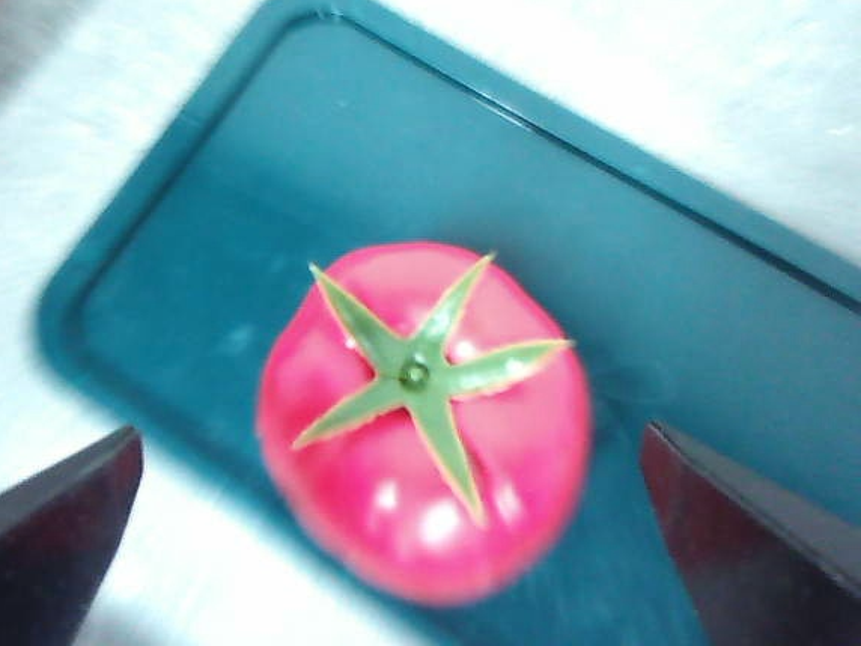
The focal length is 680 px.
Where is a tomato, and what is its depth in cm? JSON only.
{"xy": [425, 416], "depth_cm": 13.4}
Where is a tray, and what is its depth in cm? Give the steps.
Pixel: (712, 321)
Endpoints: (354, 586), (605, 131)
Apparent size = sqrt((605 - 354)^2 + (586 - 131)^2) = 520 px
Real size ≈ 15.7 cm
Distance from the camera = focal length * real size / apparent size = 680 * 15.7 / 520 = 20.5 cm
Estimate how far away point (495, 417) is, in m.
0.138
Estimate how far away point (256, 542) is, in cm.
20.0
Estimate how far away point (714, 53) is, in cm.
22.5
